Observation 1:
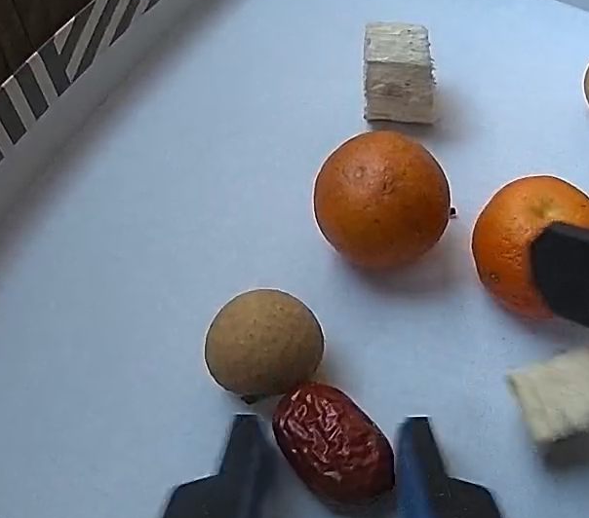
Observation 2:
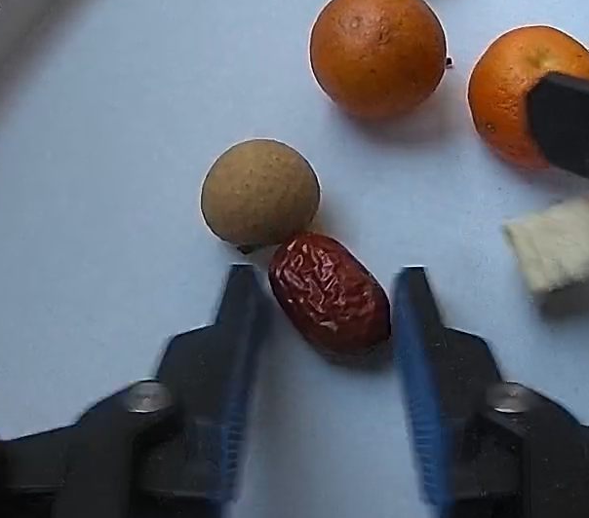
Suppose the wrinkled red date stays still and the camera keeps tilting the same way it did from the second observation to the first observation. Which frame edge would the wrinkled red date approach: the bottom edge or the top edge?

the bottom edge

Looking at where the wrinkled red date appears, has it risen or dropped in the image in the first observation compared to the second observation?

dropped

